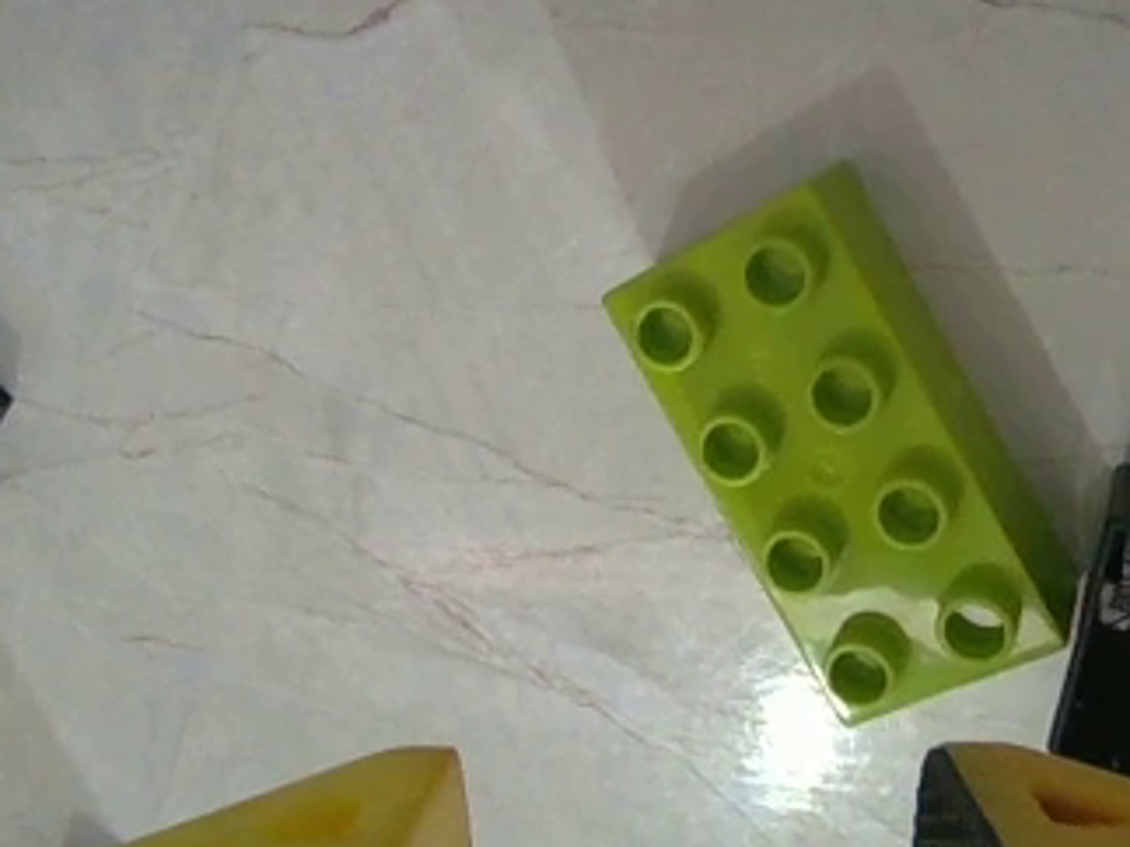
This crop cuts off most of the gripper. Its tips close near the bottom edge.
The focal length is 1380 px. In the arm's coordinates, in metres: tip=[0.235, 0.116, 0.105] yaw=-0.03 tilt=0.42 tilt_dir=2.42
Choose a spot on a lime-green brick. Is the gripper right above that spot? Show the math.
Lime-green brick: at (830, 435)
Where the gripper would land: (897, 477)
Gap right in the picture ≈ -0.009 m
Gap up in the picture ≈ 0.004 m
Picture right, in the arm's axes = (cos(yaw), sin(yaw)) = (cos(-0.03), sin(-0.03)) = (1.000, -0.030)
Picture up, in the arm's axes = (-sin(yaw), cos(yaw)) = (0.030, 1.000)
Move = gap right × picture right + gap up × picture up = -0.009 × (1.000, -0.030) + 0.004 × (0.030, 1.000) = (-0.009, 0.004) m
New position = tip + move = (0.235, 0.116) + (-0.009, 0.004) = (0.226, 0.120) m
Length of the move = √((-0.009)² + 0.004²) = 0.010 m
Lined up (within 0.02 m)? 0.010 < 0.02, so yes
